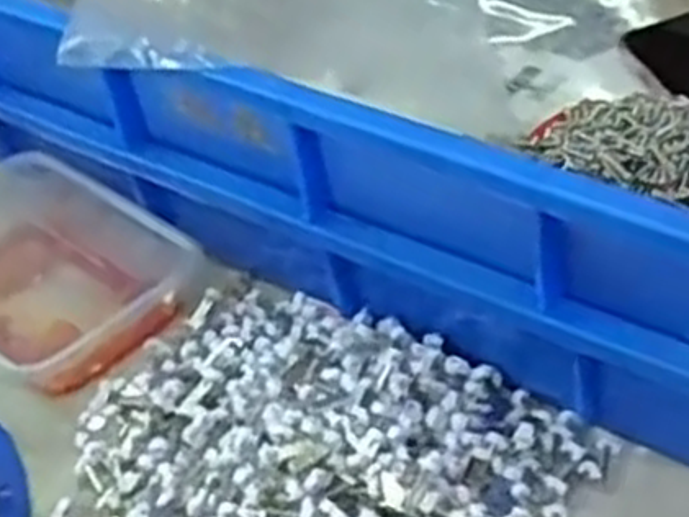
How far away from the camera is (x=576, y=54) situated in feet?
2.016

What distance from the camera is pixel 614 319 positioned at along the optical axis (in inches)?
17.56

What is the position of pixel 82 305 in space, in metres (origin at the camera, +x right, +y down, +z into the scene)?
(-0.140, 0.024, 0.633)

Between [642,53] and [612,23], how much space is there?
0.103ft

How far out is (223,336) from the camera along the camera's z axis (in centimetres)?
57.3

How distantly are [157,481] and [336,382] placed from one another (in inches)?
3.42

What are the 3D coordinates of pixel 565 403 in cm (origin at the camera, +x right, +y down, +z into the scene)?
(9.9, 6.4, 51.6)

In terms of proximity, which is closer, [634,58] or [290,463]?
[290,463]

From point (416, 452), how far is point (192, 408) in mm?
110

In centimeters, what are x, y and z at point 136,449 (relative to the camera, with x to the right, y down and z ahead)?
(-9.2, 8.4, 52.7)

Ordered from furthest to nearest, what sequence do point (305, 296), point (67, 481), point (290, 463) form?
point (305, 296)
point (67, 481)
point (290, 463)

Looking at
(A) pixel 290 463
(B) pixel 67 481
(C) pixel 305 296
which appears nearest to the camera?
(A) pixel 290 463

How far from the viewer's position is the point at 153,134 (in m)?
0.586

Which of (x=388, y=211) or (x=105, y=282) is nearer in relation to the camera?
(x=388, y=211)

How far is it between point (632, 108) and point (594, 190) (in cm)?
9.1

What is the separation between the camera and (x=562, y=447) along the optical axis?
1.625 feet

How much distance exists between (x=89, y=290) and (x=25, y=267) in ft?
0.137

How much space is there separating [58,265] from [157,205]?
0.074 meters

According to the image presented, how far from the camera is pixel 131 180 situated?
2.022 ft

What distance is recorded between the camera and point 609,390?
0.497 m

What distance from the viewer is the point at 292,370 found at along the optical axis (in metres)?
0.530

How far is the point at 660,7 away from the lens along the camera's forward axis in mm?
619

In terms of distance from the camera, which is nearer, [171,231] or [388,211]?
[388,211]
